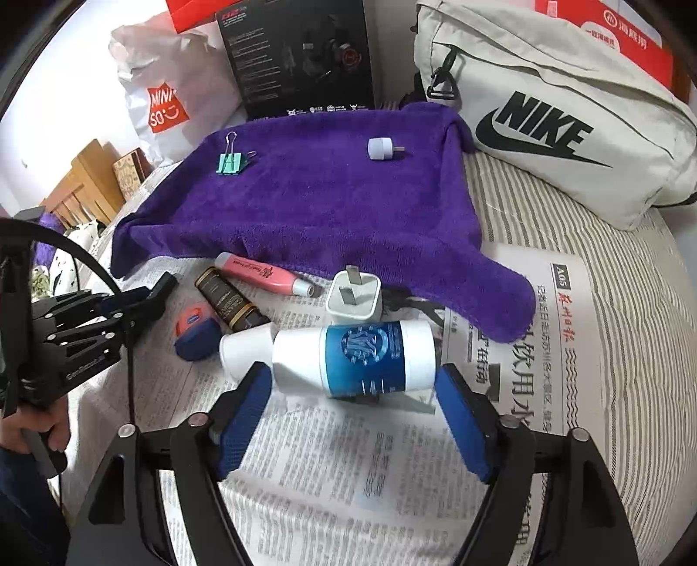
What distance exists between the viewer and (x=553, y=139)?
164mm

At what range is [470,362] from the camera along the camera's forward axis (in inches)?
5.43

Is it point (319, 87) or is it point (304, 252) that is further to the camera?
point (319, 87)

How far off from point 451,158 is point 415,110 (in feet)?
0.359

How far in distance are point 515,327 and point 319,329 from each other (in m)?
0.106

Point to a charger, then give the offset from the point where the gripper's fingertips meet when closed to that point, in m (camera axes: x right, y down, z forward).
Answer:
(354, 300), offset (-0.001, -0.034, 0.008)

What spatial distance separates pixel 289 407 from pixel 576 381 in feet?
0.570

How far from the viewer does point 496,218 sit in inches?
7.60

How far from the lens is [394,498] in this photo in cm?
10.2

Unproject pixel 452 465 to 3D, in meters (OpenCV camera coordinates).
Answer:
(0.049, 0.085, 0.109)

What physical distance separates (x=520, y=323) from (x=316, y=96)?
38.0 cm

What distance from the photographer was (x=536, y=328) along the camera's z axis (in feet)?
0.454

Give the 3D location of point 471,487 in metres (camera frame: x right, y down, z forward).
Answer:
(0.058, 0.095, 0.099)

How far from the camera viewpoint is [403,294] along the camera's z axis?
167 millimetres

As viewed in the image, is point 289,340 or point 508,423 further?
point 289,340

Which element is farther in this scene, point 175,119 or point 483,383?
point 175,119

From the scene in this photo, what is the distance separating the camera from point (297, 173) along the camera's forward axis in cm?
25.0

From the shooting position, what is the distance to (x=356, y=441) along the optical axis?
0.406ft
